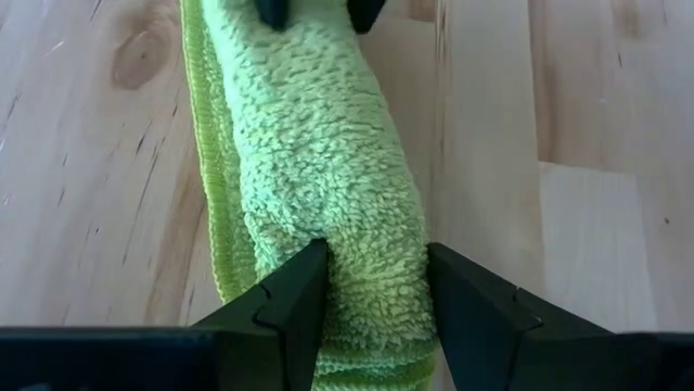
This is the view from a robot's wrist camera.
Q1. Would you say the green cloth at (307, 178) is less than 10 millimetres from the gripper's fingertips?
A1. no

